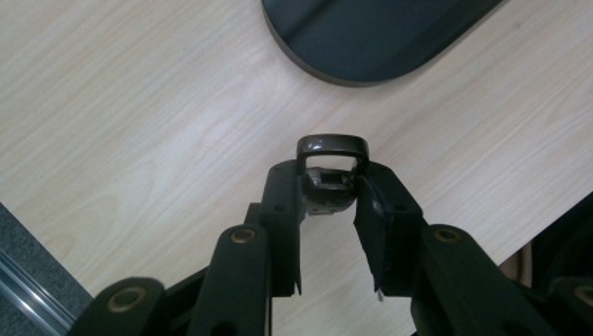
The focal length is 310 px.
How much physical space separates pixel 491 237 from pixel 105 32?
350mm

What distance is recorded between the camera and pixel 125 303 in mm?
54

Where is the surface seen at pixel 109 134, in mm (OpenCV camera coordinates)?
(-145, -26, 242)

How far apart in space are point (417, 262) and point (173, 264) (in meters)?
0.230

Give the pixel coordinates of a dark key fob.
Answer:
(329,167)

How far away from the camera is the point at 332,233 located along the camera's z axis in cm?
25.7

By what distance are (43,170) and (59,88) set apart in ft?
0.214

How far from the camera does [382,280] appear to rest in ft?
0.263

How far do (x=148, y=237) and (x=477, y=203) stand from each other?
0.891 ft

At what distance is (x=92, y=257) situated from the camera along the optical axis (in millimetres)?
252

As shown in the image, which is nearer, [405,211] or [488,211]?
[405,211]

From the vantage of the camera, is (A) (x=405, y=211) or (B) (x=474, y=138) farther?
(B) (x=474, y=138)

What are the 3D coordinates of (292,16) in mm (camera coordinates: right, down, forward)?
(-3, -115, 235)

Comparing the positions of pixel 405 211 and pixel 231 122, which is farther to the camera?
pixel 231 122

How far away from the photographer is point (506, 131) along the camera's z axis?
0.826 feet

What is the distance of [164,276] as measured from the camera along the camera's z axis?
25.6cm

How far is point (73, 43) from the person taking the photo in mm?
234

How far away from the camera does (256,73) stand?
0.241 meters
